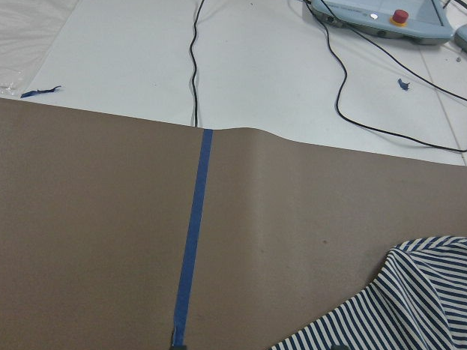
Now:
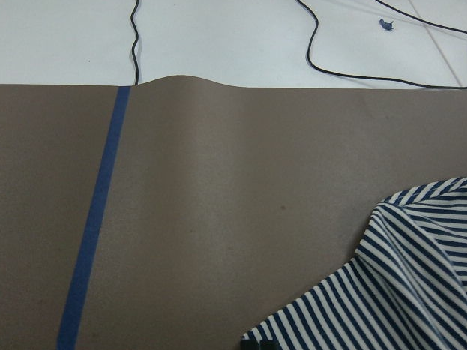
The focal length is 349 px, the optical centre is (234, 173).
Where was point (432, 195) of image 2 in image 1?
[430, 246]
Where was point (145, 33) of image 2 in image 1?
[201, 65]
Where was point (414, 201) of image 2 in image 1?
[417, 250]
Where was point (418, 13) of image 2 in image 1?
[431, 78]
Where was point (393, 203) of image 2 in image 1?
[402, 249]
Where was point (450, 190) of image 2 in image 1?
[443, 245]
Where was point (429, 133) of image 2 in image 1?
[432, 198]
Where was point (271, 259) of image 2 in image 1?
[316, 279]
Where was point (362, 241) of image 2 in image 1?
[379, 274]
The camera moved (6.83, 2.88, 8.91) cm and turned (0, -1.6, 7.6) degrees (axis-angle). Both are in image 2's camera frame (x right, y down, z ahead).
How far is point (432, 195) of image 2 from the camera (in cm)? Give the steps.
In image 1: (430, 246)
Lens distortion: small
Corrected for the turn = (430, 246) rotated by (0, 1.6, -7.6) degrees = (451, 220)
Parallax in y = 220 − 195 = 25 px
Pixels from centre = 220 − 173 = 47 px
Depth = (focal length × move down − pixels from centre × move ahead) ÷ parallax = (349 × 2.88 − 47 × 8.91) ÷ 25 = (1005.12 − 418.77) ÷ 25 = 586.35 ÷ 25 = 23.5 cm
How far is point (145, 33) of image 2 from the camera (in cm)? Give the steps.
In image 1: (201, 65)
Lens distortion: small
Corrected for the turn = (201, 65) rotated by (0, 1.6, -7.6) degrees = (197, 70)
Parallax in x = 197 − 145 = 52 px
Pixels from centre = 197 − 234 = -37 px
Depth = (focal length × move right − pixels from centre × move ahead) ÷ parallax = (349 × 6.83 − (-37) × 8.91) ÷ 52 = (2383.67 − (-329.67)) ÷ 52 = 2713.34 ÷ 52 = 52.2 cm
